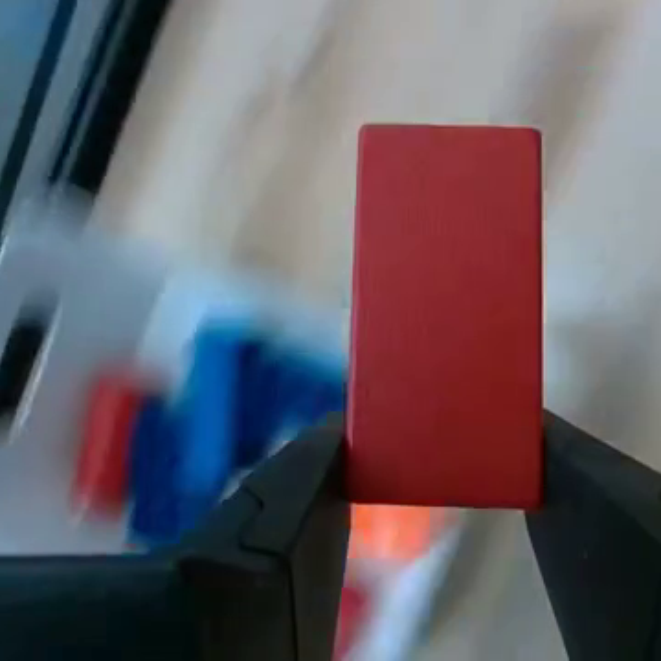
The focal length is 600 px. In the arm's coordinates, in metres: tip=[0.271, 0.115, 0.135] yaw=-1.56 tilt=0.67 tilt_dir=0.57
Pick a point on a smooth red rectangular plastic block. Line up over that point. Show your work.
Smooth red rectangular plastic block: at (447, 314)
Spot straight below the gripper: (431, 439)
Error right in the image ≈ 0.010 m
Error up in the image ≈ 0.017 m
Image right, in the arm's axes = (cos(yaw), sin(yaw)) = (cos(-1.56), sin(-1.56)) = (0.011, -1.000)
Image up, in the arm's axes = (-sin(yaw), cos(yaw)) = (1.000, 0.011)
Move = error right × image right + error up × image up = 0.010 × (0.011, -1.000) + 0.017 × (1.000, 0.011) = (0.017, -0.010) m
Goal = tip + move = (0.271, 0.115) + (0.017, -0.010) = (0.288, 0.105) m
Distance to move = √(0.017² + (-0.010)²) = 0.01972 m
Lined up before the move (within 0.02 m)? 0.01972 < 0.02, so yes
